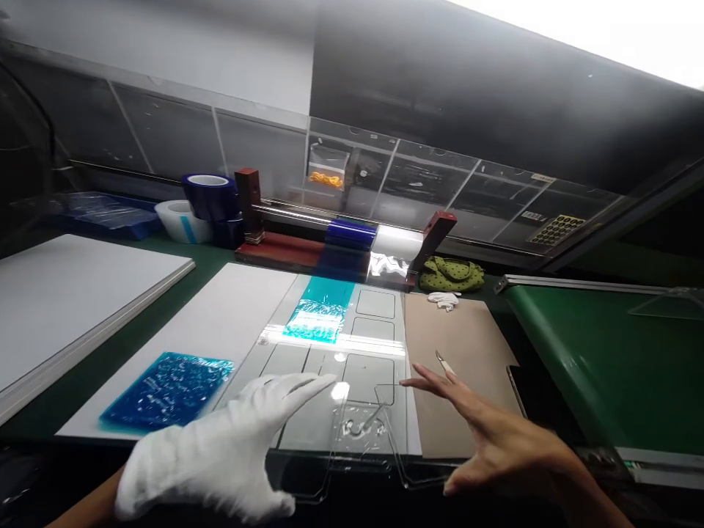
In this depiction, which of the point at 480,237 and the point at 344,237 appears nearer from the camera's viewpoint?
the point at 344,237

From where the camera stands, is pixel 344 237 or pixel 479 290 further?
pixel 479 290

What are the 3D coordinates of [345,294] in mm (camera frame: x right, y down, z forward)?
(-16, 116, 653)

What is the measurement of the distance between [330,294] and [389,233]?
28.2 centimetres

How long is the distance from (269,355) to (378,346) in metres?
0.25

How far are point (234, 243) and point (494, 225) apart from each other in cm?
85.9

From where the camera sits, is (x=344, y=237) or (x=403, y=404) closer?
(x=403, y=404)

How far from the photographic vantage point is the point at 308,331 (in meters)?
0.57

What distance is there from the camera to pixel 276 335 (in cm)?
55.3

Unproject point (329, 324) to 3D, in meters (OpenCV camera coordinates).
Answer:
(-0.057, 0.204, 0.589)

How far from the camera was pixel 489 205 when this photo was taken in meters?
0.66

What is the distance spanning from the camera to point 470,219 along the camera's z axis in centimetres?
71.6

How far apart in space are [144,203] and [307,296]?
0.67 m

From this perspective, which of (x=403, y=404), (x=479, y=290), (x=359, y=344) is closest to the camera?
(x=403, y=404)

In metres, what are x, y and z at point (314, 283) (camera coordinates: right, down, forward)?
(-0.104, 0.073, 0.652)

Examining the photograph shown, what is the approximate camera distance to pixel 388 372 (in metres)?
0.52

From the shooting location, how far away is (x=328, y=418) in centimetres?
42.3

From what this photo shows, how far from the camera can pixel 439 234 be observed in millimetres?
605

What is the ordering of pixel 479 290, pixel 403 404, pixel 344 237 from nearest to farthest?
pixel 403 404, pixel 344 237, pixel 479 290

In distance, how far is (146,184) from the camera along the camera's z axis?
2.564 ft

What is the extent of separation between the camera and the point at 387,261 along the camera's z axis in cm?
66.2

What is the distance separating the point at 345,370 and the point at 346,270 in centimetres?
34.5

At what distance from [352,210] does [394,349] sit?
0.55m
